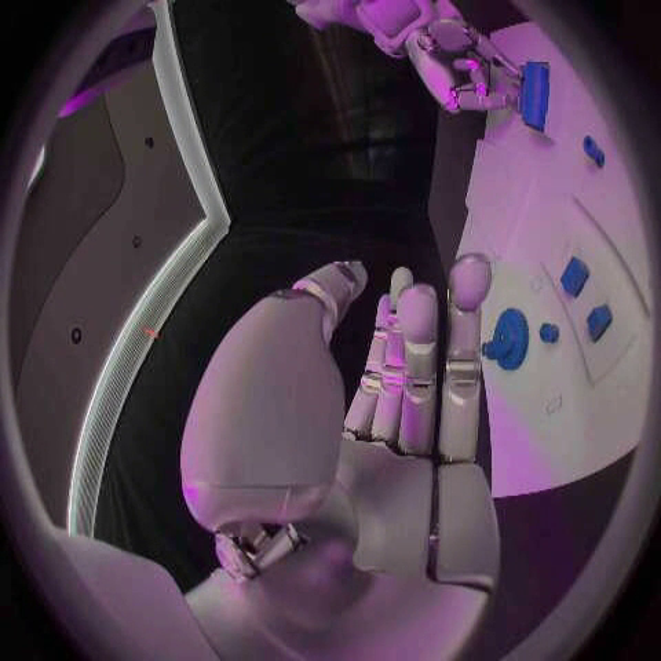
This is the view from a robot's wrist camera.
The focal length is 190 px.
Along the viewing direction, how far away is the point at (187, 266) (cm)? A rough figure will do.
121
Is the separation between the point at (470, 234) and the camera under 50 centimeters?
yes
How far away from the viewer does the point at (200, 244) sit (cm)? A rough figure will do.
128
